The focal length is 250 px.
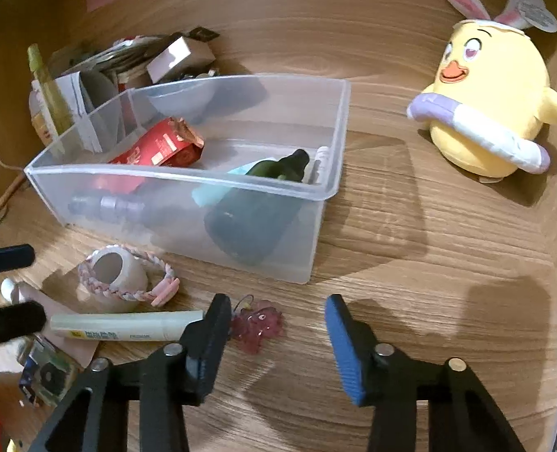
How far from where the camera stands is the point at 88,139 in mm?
201

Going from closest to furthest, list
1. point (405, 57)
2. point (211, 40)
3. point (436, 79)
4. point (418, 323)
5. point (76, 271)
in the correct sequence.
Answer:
point (418, 323)
point (76, 271)
point (436, 79)
point (405, 57)
point (211, 40)

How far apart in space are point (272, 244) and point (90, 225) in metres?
0.173

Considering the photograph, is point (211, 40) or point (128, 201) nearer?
point (128, 201)

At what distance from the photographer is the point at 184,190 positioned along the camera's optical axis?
10.6 cm

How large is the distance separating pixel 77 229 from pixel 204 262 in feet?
0.497

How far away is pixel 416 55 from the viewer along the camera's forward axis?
0.239m

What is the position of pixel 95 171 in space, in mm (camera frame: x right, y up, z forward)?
(-102, 32, 112)

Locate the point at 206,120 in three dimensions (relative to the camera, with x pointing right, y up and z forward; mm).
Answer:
(-78, 116, 251)

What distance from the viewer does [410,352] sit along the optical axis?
0.360ft

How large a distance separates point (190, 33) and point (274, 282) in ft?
1.089

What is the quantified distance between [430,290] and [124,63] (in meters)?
0.408

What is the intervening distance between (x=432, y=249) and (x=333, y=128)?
138 mm

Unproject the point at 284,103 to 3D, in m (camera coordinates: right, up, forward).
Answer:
(0.006, 0.114, 0.217)

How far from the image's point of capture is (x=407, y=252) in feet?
0.506

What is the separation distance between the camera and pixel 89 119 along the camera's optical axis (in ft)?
0.640

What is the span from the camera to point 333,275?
0.147 metres

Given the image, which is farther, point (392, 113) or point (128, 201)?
point (392, 113)

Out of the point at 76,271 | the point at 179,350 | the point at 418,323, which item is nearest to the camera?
the point at 179,350

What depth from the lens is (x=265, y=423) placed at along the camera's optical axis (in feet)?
0.301

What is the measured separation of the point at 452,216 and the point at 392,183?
0.199ft

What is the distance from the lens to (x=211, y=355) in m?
0.078

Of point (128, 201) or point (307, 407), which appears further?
point (128, 201)
